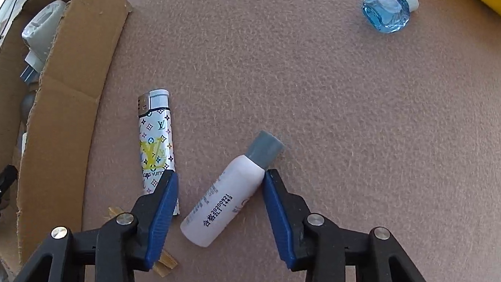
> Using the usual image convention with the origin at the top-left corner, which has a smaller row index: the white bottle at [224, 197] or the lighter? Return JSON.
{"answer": "the lighter"}
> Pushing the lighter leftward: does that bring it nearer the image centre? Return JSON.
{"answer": "no"}
